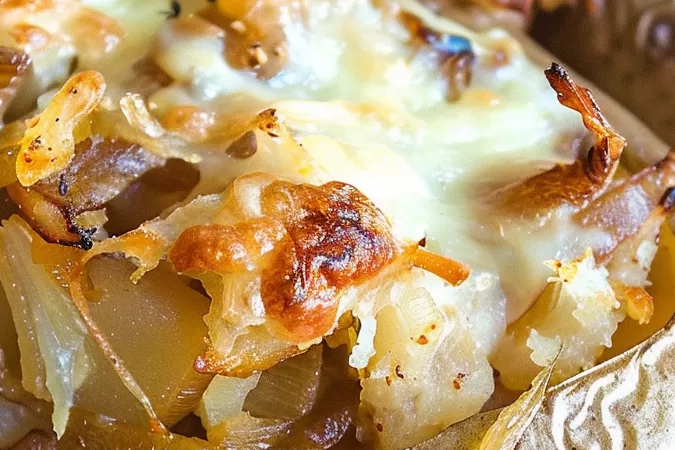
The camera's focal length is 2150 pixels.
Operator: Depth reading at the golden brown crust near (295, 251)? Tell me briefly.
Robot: 19.7 centimeters.
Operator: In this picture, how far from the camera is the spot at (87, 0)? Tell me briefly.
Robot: Approximately 22.4 centimeters.
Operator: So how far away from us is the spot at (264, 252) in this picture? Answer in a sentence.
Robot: Its depth is about 19.7 centimeters.
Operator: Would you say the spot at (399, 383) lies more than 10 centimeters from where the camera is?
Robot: yes
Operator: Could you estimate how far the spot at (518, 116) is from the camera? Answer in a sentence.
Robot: The depth is 22.1 centimeters.
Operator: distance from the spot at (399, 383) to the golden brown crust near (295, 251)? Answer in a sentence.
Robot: My estimate is 1.6 centimeters.
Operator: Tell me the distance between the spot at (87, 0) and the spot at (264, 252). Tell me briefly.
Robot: approx 4.3 centimeters
